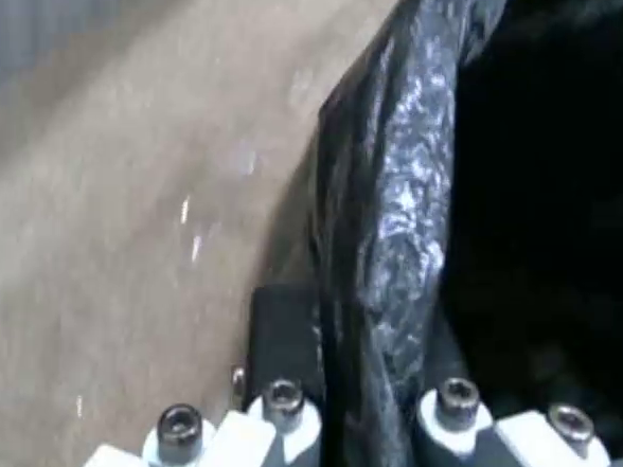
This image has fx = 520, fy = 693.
What's the depth to point column 86, row 5? 44.5 cm.
Depth to point column 280, row 115, please. 52.7 cm.
Need depth of point column 7, row 76 from the camera. 40.1 cm.
Which of point column 335, row 19 and point column 442, row 168 is the camera farther from? Point column 335, row 19.
What is the distance between point column 442, row 168 and point column 192, row 105, measured point to point? 42.9 cm.
